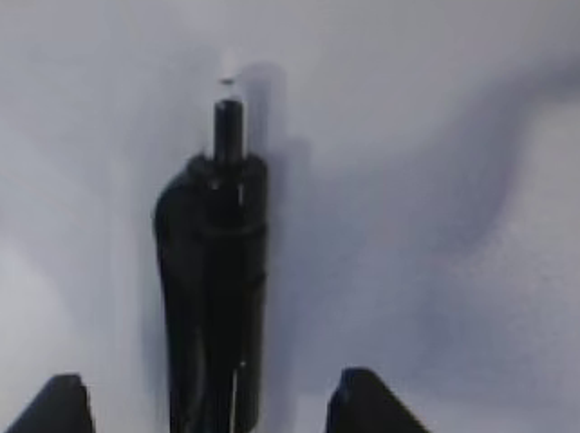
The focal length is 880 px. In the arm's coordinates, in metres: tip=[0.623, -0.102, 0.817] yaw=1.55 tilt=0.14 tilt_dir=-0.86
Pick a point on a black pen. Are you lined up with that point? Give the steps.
Black pen: pixel (214, 284)
Going straight down, the gripper lands at: (210, 354)
Gap right in the image ≈ 0.000 m
Gap up in the image ≈ 0.011 m
Image right, in the arm's axes = (cos(yaw), sin(yaw)) = (cos(1.55), sin(1.55)) = (0.021, 1.000)
Image up, in the arm's axes = (-sin(yaw), cos(yaw)) = (-1.000, 0.021)
Move = gap right * image right + gap up * image up = 0.000 * (0.021, 1.000) + 0.011 * (-1.000, 0.021) = (-0.011, 0.000) m
Goal = tip + move = (0.623, -0.102) + (-0.011, 0.000) = (0.612, -0.102) m
Length of the move = sqrt((-0.011)^2 + 0.000^2) = 0.011 m
Lined up (within 0.02 m)? 0.011 < 0.02, so yes
